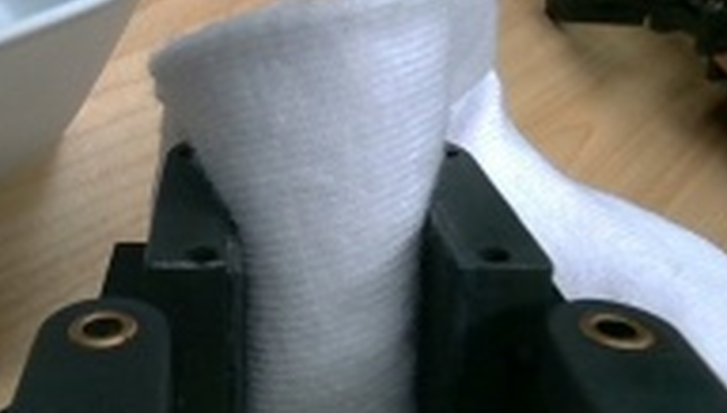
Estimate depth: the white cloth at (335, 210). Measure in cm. 8.5 centimetres.
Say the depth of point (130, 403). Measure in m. 0.061 metres.
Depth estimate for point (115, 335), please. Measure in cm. 7.2 centimetres.
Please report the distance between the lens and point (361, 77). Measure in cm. 8.3 centimetres.
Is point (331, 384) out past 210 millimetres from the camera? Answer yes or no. No.
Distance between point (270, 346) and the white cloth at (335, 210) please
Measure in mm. 17 millimetres.
